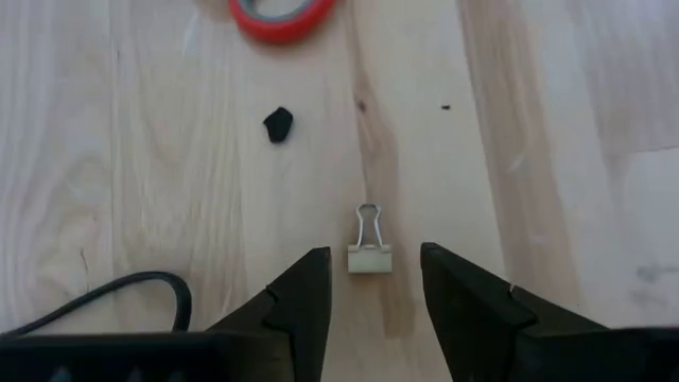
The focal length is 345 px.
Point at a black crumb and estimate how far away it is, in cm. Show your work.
Position in the image: (278, 123)
Endpoints: (268, 136), (290, 113)
Span in pixels = √((290 − 268)² + (136 − 113)²) = 32 px
Actual span ≈ 1.3 cm
Depth = focal length × actual span / span in pixels = 345 × 1.3 / 32 = 14.0 cm
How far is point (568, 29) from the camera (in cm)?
14.7
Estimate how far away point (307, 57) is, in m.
0.142
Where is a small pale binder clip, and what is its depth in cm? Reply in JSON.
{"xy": [370, 254], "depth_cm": 13.2}
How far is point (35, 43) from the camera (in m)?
0.138
